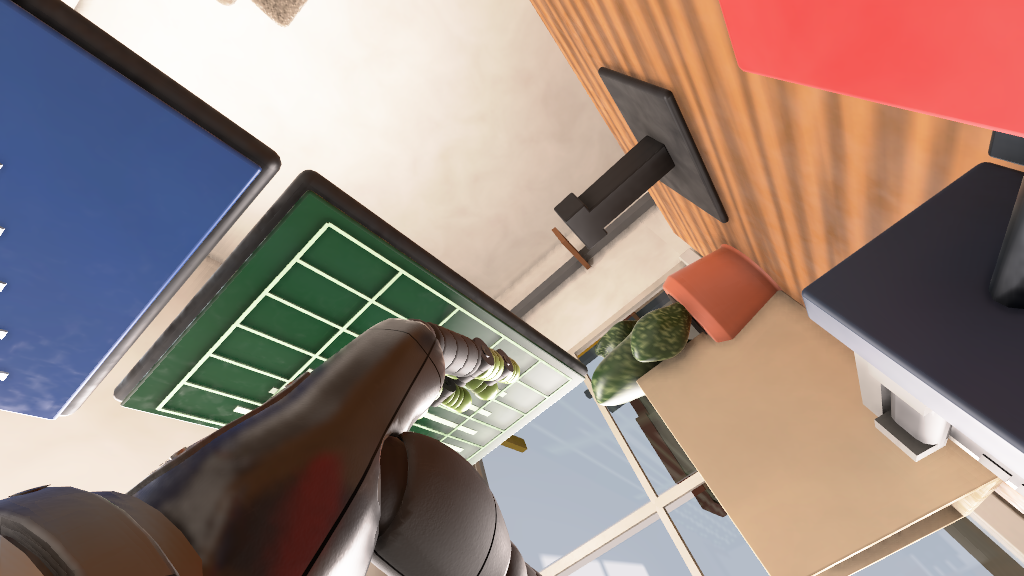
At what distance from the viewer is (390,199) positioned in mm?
2978

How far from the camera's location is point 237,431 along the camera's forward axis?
0.075m

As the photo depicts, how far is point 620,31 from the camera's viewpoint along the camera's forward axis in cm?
56.1

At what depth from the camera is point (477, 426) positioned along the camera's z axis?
3.467 ft

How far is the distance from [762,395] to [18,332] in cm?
118.4

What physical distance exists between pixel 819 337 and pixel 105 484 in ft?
8.285

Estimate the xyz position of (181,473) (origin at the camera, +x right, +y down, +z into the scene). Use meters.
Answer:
(-0.056, 0.032, 0.066)

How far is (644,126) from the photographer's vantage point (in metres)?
0.724

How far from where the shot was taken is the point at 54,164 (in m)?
0.440

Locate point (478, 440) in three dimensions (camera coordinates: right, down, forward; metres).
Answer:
(-0.095, 0.433, 1.100)

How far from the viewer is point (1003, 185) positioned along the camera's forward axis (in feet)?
0.696

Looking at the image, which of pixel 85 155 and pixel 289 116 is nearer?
pixel 85 155

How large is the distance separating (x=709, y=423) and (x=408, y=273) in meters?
0.652

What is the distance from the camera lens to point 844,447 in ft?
2.068

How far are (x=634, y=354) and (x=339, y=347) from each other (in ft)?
2.031

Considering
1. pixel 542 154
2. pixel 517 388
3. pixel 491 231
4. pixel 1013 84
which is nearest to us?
pixel 1013 84

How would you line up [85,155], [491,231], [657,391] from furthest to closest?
1. [491,231]
2. [657,391]
3. [85,155]

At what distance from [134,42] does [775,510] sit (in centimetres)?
328.6

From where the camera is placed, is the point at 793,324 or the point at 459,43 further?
the point at 459,43

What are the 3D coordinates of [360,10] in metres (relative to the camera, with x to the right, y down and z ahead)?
(-0.882, -1.615, 2.256)

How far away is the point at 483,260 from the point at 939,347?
3.427 metres

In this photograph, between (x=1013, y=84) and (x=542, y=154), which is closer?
(x=1013, y=84)

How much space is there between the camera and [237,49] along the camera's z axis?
2.200 metres
